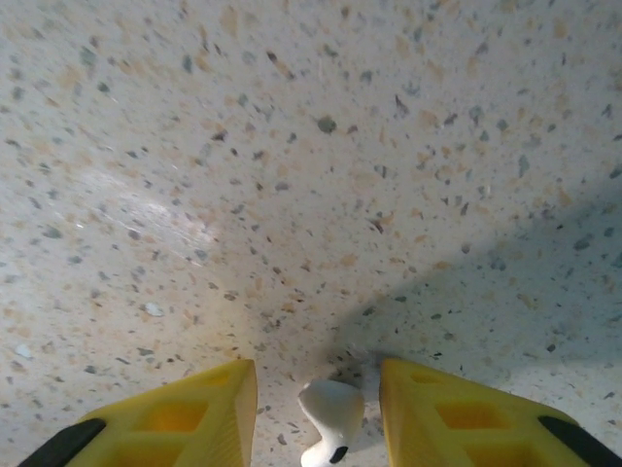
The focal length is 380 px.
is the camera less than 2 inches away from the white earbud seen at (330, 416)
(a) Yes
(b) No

b

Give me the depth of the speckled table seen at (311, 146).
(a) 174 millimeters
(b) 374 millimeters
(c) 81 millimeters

c

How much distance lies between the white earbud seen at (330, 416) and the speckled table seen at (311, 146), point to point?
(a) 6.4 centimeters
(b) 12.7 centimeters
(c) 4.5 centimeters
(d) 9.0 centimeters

a

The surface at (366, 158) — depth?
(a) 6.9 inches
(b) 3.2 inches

b

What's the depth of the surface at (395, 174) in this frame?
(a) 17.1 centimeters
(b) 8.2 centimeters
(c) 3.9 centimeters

b

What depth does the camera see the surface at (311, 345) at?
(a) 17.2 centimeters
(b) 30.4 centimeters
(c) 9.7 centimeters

c

